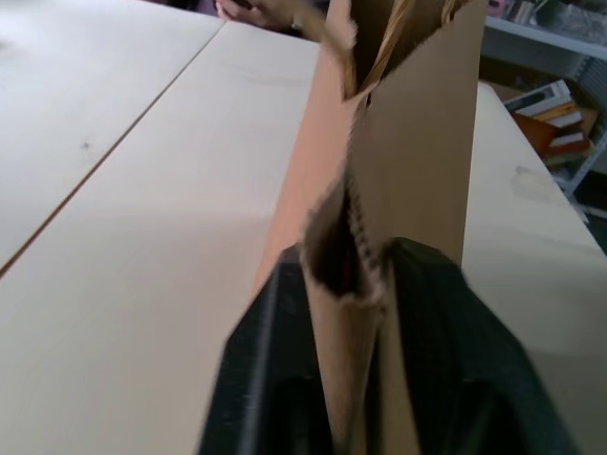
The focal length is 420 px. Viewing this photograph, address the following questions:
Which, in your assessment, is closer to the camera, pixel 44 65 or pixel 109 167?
pixel 109 167

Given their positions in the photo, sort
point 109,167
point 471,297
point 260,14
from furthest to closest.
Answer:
1. point 260,14
2. point 109,167
3. point 471,297

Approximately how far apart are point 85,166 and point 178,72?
0.179m

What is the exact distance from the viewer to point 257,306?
68 mm

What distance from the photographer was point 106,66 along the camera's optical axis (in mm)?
385

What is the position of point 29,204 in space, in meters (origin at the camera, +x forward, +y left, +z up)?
(0.233, 0.155, 0.013)

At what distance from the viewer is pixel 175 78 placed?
0.398m

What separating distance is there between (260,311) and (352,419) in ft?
0.085

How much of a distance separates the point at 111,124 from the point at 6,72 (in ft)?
0.373

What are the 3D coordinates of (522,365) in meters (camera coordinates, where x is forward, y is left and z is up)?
(0.061, -0.033, -0.021)

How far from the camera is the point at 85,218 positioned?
234 mm

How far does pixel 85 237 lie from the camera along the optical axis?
0.224 meters

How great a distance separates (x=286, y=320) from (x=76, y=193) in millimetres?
229

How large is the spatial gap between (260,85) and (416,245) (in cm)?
38.0

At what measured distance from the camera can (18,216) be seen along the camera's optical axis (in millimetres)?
225

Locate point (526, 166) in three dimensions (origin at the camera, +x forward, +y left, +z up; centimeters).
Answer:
(41.6, -23.0, 6.3)

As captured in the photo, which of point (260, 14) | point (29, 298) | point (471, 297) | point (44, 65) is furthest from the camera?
point (260, 14)

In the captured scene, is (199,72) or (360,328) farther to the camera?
(199,72)

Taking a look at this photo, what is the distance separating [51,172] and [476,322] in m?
0.271

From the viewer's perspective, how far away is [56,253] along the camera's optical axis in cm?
21.1

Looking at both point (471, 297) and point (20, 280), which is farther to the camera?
point (20, 280)

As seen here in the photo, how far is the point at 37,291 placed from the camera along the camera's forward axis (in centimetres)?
19.2

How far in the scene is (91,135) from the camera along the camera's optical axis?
0.296 meters
